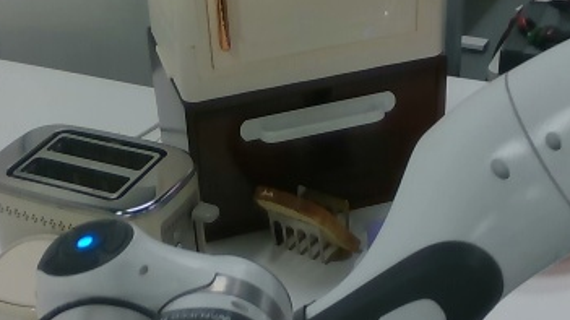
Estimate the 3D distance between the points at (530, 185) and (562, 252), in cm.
5.3
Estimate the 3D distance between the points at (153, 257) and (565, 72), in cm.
28.9
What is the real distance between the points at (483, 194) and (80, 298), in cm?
27.0
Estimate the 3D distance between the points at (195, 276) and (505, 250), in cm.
21.4
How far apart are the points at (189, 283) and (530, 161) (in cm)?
24.3
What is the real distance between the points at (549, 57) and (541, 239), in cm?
10.2
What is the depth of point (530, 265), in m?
0.56
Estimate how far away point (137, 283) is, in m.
0.66
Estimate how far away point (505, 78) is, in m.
0.57
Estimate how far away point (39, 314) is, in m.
0.68
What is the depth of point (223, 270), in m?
0.68
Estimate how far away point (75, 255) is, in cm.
66.1
